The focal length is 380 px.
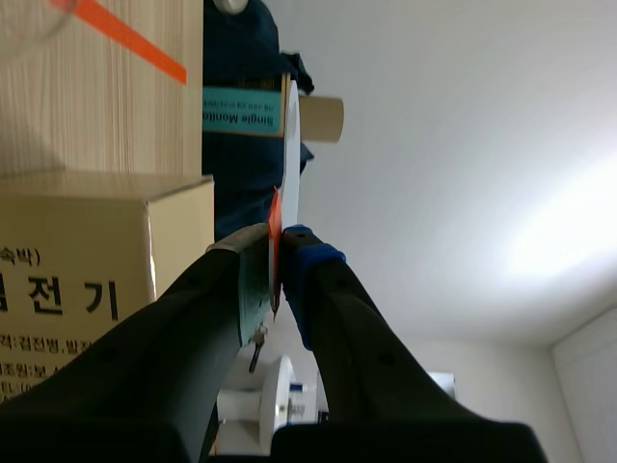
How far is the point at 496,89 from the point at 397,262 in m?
0.96

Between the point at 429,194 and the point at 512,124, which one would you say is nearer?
the point at 512,124

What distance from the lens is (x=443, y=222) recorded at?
1537mm

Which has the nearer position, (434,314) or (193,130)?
(193,130)

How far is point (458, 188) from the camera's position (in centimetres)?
137.7

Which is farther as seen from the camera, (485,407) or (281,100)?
(485,407)

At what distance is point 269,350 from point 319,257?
2.63 m

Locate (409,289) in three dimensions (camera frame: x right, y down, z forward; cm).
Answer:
(50.8, 32.5, 202.4)

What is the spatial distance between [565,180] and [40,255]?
1.50 m

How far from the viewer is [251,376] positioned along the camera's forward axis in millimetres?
2463

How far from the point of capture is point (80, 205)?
6.72 inches

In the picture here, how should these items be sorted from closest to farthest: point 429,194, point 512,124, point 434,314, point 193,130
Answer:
point 193,130, point 512,124, point 429,194, point 434,314

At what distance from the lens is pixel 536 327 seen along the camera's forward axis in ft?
7.31

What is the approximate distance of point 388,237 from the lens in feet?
5.47

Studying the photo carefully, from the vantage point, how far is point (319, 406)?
2.39 meters

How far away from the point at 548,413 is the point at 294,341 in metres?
1.64

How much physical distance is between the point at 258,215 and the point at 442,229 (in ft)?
3.56

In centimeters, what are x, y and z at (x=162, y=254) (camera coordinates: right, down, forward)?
(-7.7, 1.3, 19.1)

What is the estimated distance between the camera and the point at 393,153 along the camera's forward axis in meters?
1.28

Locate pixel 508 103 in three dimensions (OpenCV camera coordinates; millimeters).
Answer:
(561, -363, 1080)

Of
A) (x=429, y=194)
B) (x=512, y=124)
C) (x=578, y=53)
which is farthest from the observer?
(x=429, y=194)

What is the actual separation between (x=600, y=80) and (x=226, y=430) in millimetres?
2384

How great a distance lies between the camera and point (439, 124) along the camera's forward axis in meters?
1.17
